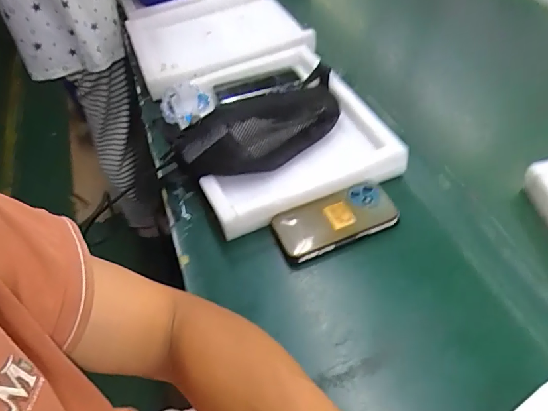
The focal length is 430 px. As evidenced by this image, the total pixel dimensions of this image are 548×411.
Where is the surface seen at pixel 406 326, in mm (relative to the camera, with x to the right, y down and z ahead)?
(148, 135, 478)

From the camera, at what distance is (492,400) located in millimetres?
437

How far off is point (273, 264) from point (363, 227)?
12.8 cm

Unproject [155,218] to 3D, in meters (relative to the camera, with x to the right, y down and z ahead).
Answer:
(-0.378, 0.041, 1.365)

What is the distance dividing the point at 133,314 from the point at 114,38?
2.911 feet

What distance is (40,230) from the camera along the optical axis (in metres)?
0.29

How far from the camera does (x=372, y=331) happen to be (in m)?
0.48

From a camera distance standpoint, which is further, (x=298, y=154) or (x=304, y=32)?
(x=304, y=32)

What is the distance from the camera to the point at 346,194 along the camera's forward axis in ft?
1.98

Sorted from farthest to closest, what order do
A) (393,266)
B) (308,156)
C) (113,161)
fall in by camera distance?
1. (113,161)
2. (308,156)
3. (393,266)

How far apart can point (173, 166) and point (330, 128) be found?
0.838ft

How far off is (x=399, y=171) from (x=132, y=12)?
80.1 centimetres

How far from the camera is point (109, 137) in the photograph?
1213 mm

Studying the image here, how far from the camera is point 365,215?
22.13 inches

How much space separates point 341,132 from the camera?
665 millimetres

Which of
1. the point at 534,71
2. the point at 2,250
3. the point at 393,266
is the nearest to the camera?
the point at 2,250

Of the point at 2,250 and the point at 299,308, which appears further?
the point at 299,308

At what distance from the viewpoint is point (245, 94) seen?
0.76 metres

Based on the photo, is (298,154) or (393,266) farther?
(298,154)

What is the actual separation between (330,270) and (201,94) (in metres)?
0.42

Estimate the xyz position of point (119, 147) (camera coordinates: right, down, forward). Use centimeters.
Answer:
(-44.4, -16.7, 123.0)

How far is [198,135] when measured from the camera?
652 mm

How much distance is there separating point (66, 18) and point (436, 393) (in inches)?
38.75
